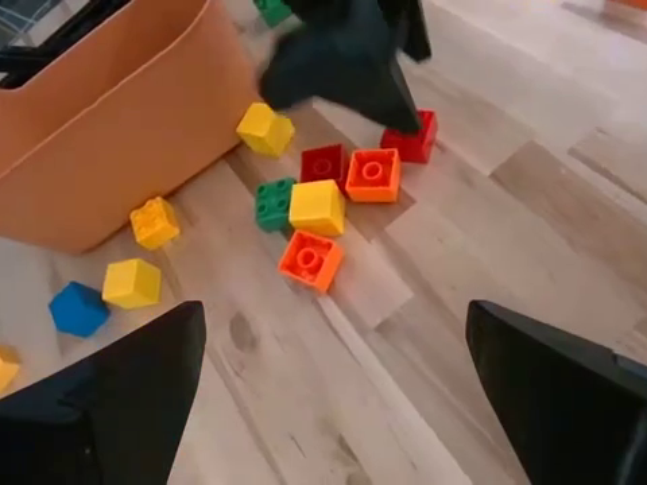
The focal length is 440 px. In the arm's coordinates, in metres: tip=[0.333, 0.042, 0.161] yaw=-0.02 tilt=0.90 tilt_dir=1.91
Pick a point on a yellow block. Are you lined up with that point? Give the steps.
Yellow block: at (266, 128)
Spot straight below the gripper: (438, 396)
Offset right in the image ≈ -0.099 m
Offset up in the image ≈ 0.199 m
Image right, in the arm's axes = (cos(yaw), sin(yaw)) = (cos(-0.02), sin(-0.02)) = (1.000, -0.020)
Image up, in the arm's axes = (-sin(yaw), cos(yaw)) = (0.020, 1.000)
Move = offset right × image right + offset up × image up = -0.099 × (1.000, -0.020) + 0.199 × (0.020, 1.000) = (-0.095, 0.201) m
Goal = tip + move = (0.333, 0.042) + (-0.095, 0.201) = (0.238, 0.243) m
Distance to move = √((-0.095)² + 0.201²) = 0.222 m
Lined up (within 0.02 m)? 0.222 ≥ 0.02, so no
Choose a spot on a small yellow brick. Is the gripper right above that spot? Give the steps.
Small yellow brick: at (134, 276)
Spot straight below the gripper: (438, 396)
Offset right in the image ≈ -0.207 m
Offset up in the image ≈ 0.091 m
Image right, in the arm's axes = (cos(yaw), sin(yaw)) = (cos(-0.02), sin(-0.02)) = (1.000, -0.020)
Image up, in the arm's axes = (-sin(yaw), cos(yaw)) = (0.020, 1.000)
Move = offset right × image right + offset up × image up = -0.207 × (1.000, -0.020) + 0.091 × (0.020, 1.000) = (-0.205, 0.095) m
Goal = tip + move = (0.333, 0.042) + (-0.205, 0.095) = (0.128, 0.137) m
Distance to move = √((-0.205)² + 0.095²) = 0.226 m
Lined up (within 0.02 m)? 0.226 ≥ 0.02, so no
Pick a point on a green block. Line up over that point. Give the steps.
Green block: at (274, 190)
Spot straight below the gripper: (438, 396)
Offset right in the image ≈ -0.096 m
Offset up in the image ≈ 0.148 m
Image right, in the arm's axes = (cos(yaw), sin(yaw)) = (cos(-0.02), sin(-0.02)) = (1.000, -0.020)
Image up, in the arm's axes = (-sin(yaw), cos(yaw)) = (0.020, 1.000)
Move = offset right × image right + offset up × image up = -0.096 × (1.000, -0.020) + 0.148 × (0.020, 1.000) = (-0.093, 0.150) m
Goal = tip + move = (0.333, 0.042) + (-0.093, 0.150) = (0.240, 0.192) m
Distance to move = √((-0.093)² + 0.150²) = 0.176 m
Already lined up (within 0.02 m)? 0.176 ≥ 0.02, so no
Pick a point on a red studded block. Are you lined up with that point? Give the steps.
Red studded block: at (418, 152)
Spot straight below the gripper: (438, 396)
Offset right in the image ≈ 0.010 m (as if seen from straight overhead; perspective puts the point's pixel left of the landing spot)
Offset up in the image ≈ 0.157 m
Image right, in the arm's axes = (cos(yaw), sin(yaw)) = (cos(-0.02), sin(-0.02)) = (1.000, -0.020)
Image up, in the arm's axes = (-sin(yaw), cos(yaw)) = (0.020, 1.000)
Move = offset right × image right + offset up × image up = 0.010 × (1.000, -0.020) + 0.157 × (0.020, 1.000) = (0.013, 0.157) m
Goal = tip + move = (0.333, 0.042) + (0.013, 0.157) = (0.346, 0.199) m
Distance to move = √(0.013² + 0.157²) = 0.158 m
Lined up (within 0.02 m)? 0.158 ≥ 0.02, so no
